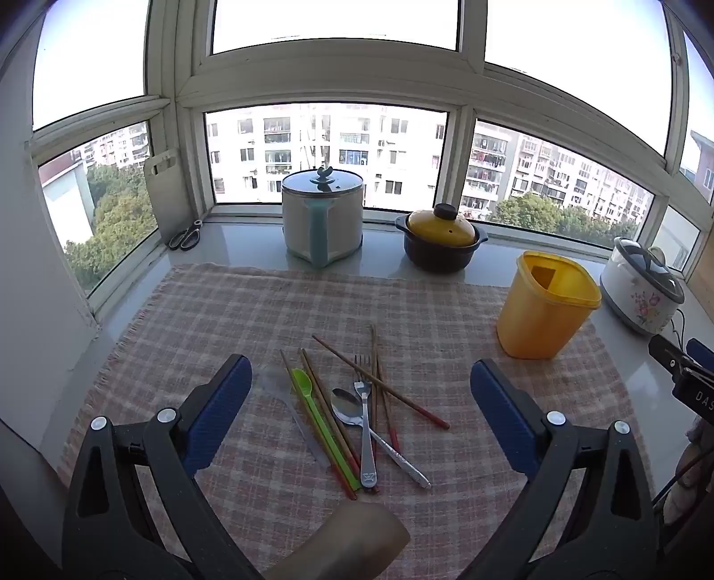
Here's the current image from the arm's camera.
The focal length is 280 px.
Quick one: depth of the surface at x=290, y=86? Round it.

About 19 inches

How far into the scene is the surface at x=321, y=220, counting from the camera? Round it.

About 18 inches

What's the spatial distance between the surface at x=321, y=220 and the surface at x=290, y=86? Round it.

About 13 inches

